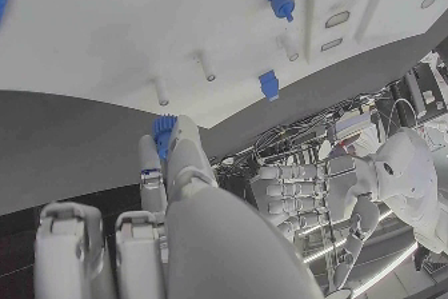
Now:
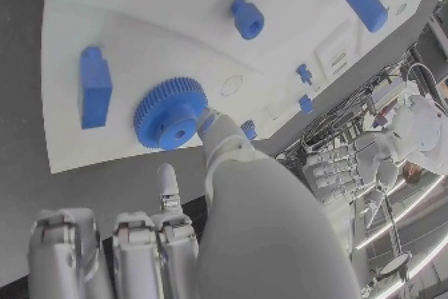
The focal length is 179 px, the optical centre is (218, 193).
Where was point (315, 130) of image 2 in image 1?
[271, 140]
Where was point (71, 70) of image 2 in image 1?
out of view
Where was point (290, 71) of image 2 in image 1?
out of view
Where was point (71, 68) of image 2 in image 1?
out of view
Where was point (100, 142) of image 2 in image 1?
out of view
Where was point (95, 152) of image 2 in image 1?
out of view
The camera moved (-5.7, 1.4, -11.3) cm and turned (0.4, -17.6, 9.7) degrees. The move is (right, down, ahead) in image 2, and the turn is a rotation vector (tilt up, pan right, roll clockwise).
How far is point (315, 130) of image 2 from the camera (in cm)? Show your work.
Same point in image 1: (271, 140)
Lens distortion: too large to triangulate
Estimated depth ~ 62.4 cm
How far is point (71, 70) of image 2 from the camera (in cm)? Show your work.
Same point in image 1: out of view, so can't triangulate
Estimated depth ~ 6.3 cm
